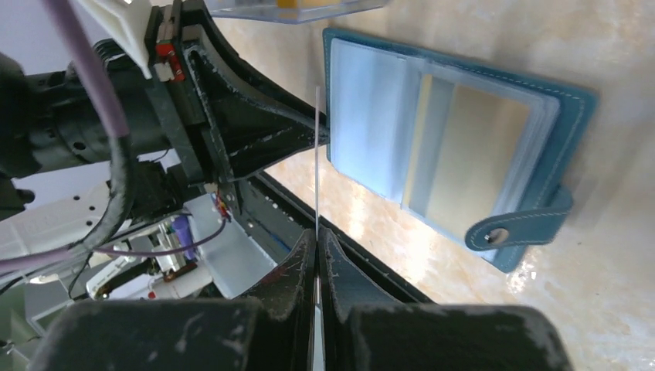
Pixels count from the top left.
1. what is distance of the yellowish card at (483, 158) to the camera
Around 17.4 centimetres.
2. How far apart, point to point, are the table at (610, 309) and the holder at (371, 116)?
Straight line: 15.8 centimetres.
3. Let me know the depth of the table at (610, 309).
The table at (610, 309) sits about 15.4 centimetres away.
